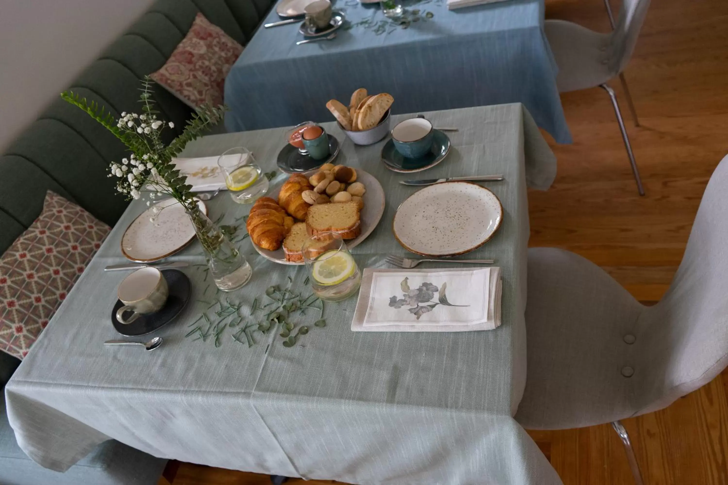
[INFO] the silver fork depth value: 1.3 m
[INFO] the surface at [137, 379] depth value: 1.3 m
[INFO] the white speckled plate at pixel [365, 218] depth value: 1.4 m
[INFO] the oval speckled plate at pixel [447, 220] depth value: 1.4 m
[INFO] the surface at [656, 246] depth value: 2.1 m
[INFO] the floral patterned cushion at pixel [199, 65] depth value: 2.3 m
